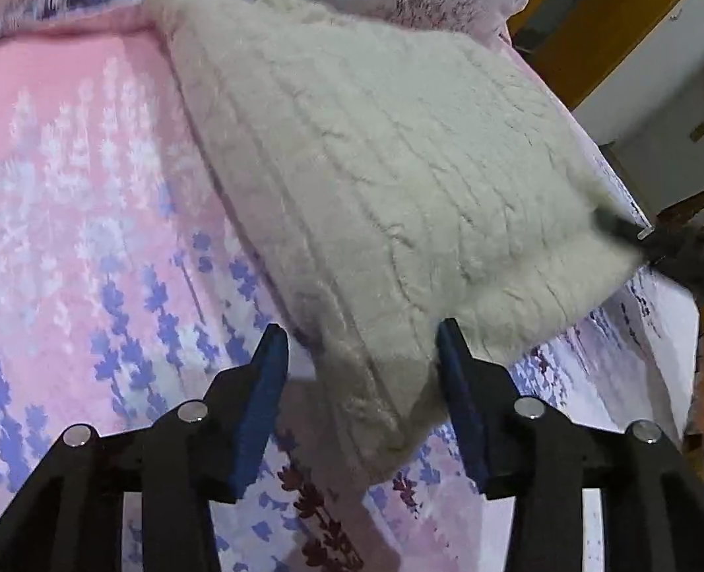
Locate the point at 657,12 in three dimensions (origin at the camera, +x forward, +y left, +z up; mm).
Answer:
(955, -1184, 1000)

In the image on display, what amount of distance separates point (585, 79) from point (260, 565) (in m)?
1.797

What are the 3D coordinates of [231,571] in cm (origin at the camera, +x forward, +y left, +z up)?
(9.7, 3.6, -8.7)

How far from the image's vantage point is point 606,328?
0.265 meters

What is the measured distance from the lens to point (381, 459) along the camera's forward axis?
0.117 metres

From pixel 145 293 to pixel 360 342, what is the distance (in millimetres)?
72

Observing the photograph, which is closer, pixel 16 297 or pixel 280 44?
pixel 16 297

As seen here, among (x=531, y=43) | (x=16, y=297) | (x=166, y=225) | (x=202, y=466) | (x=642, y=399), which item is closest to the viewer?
(x=202, y=466)

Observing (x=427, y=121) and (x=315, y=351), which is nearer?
(x=315, y=351)

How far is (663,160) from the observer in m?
2.840

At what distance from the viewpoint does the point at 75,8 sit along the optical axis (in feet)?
0.455

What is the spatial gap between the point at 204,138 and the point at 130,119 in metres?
0.039

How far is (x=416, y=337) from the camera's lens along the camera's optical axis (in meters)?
0.116

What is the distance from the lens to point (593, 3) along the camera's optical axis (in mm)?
1153

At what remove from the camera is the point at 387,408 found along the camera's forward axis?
112mm

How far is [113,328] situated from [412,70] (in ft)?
0.619

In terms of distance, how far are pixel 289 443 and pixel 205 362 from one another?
0.124 ft

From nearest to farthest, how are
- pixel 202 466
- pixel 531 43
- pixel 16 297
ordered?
pixel 202 466 < pixel 16 297 < pixel 531 43

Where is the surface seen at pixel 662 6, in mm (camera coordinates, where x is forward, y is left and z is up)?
(926, -1200, 1021)

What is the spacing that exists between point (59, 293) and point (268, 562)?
4.19 inches

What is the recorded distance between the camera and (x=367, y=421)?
0.115m

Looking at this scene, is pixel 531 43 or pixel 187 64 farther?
pixel 531 43

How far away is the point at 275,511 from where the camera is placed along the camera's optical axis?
113 mm
